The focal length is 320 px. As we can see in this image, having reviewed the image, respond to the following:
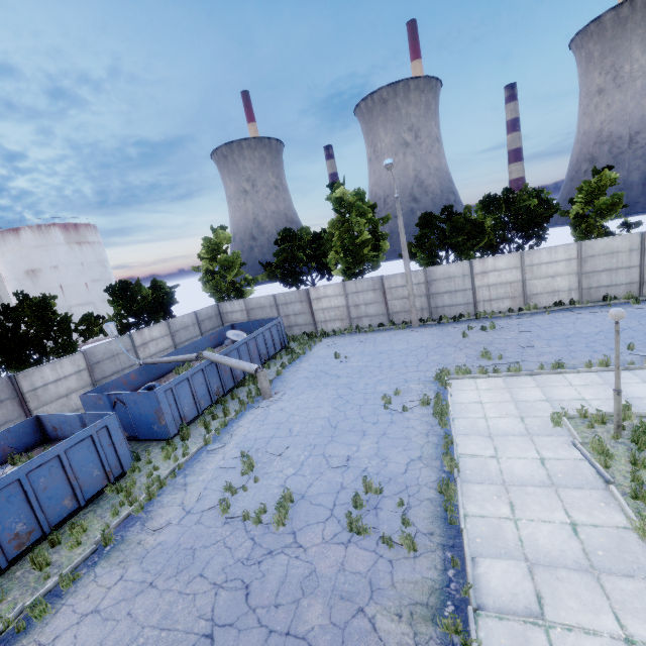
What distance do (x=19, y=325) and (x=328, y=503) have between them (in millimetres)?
18195

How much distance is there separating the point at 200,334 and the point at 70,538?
58.7 ft

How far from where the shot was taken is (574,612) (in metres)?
5.03

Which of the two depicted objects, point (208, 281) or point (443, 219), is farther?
point (208, 281)

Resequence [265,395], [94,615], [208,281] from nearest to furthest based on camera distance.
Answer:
[94,615] → [265,395] → [208,281]

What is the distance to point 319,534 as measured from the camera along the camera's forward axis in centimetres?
740

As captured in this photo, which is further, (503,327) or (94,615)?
(503,327)

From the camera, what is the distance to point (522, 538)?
20.9ft

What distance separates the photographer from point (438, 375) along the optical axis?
13523 mm

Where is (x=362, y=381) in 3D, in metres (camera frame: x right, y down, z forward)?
(1.87, 2.73, 15.17)

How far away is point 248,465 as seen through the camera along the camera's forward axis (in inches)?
397

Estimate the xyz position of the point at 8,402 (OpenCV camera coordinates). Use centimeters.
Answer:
(-1364, 344, 1402)

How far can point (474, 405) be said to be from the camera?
1127cm

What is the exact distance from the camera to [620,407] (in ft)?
27.0

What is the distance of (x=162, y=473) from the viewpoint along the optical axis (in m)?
11.1

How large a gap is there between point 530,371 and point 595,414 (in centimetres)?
352

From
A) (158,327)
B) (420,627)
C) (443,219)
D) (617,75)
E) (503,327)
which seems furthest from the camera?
(617,75)

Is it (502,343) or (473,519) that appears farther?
(502,343)

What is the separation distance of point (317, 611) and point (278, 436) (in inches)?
250

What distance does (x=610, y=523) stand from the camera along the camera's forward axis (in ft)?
20.7

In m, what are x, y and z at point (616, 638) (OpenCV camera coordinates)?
(4.23, 4.55, 4.66)

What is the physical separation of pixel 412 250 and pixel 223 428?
17992mm

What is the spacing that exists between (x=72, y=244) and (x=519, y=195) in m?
54.6
